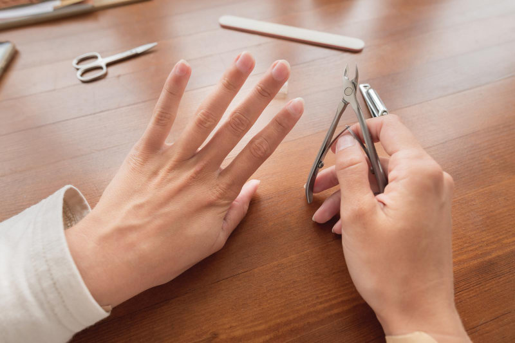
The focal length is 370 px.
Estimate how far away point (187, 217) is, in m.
0.269
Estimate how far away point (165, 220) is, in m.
0.264
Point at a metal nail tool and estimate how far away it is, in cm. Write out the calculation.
Pixel: (367, 139)
Opposite edges: (311, 202), (357, 67)
Size in the image = √((357 − 311)² + (202 − 67)²) = 143 px
Actual size ≈ 10.3 cm
Depth = focal length × actual size ÷ size in the image = 370 × 10.3 ÷ 143 = 26.7 cm
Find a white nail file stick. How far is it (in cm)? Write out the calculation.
Pixel: (291, 33)
Opposite edges: (218, 19), (364, 46)
Size in the image = √((364 − 218)² + (46 − 19)²) = 148 px
Actual size ≈ 17.6 cm
Depth = focal length × actual size ÷ size in the image = 370 × 17.6 ÷ 148 = 44.0 cm
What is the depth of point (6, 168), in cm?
33.9
